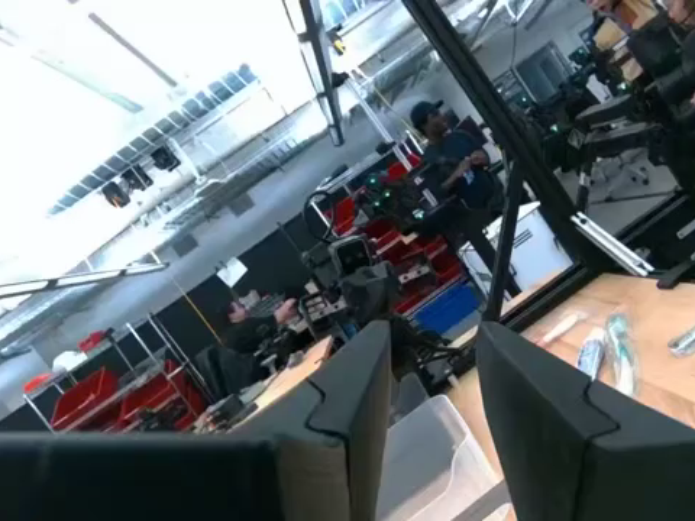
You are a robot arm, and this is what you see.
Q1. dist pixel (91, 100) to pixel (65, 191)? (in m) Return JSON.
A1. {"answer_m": 1.04}

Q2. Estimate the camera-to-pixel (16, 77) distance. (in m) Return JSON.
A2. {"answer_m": 3.05}

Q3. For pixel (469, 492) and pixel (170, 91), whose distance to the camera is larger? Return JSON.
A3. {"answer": "pixel (170, 91)"}

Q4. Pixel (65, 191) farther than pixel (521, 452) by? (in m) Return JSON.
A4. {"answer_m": 4.21}

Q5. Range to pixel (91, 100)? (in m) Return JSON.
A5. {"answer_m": 3.62}

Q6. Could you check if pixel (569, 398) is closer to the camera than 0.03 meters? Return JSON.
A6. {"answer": false}

